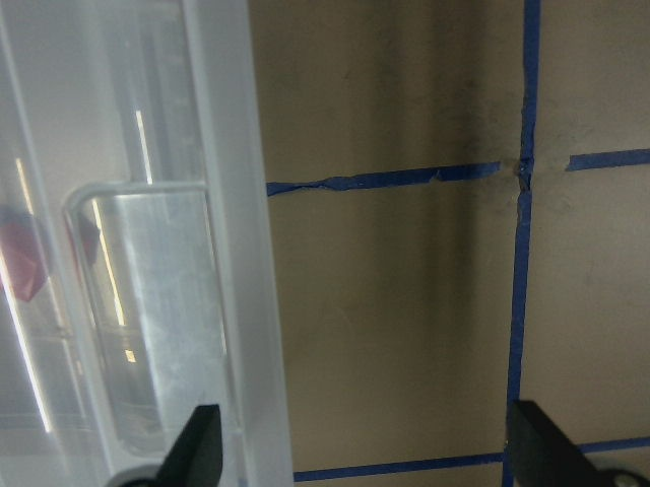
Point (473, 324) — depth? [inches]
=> 13.6 in or so.
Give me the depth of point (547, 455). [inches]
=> It's 4.7 in away.
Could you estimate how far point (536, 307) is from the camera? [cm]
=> Somewhere near 34.4 cm.
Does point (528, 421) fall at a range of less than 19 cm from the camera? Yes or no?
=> yes
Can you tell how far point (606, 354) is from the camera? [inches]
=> Looks like 14.1 in.
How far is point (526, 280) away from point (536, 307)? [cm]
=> It comes to 2.4 cm.
